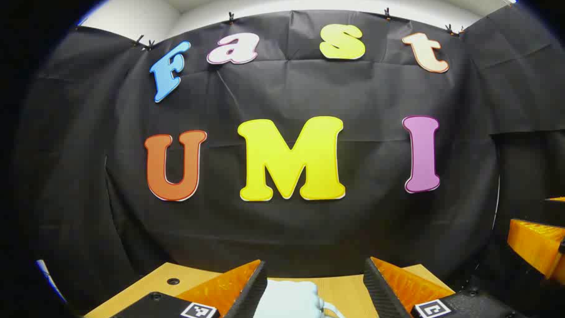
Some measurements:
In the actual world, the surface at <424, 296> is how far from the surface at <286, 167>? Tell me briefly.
Somewhere around 22.1 inches.
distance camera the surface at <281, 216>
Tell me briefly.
23.8 inches or so.
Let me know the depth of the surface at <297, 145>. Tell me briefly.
It's 24.2 inches away.
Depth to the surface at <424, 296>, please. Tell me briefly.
2.1 inches.
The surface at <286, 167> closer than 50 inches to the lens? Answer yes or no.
yes
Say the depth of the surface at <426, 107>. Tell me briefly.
It's roughly 22.2 inches from the lens.
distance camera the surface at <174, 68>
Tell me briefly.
Roughly 28.7 inches.
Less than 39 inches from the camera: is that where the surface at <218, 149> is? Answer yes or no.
yes
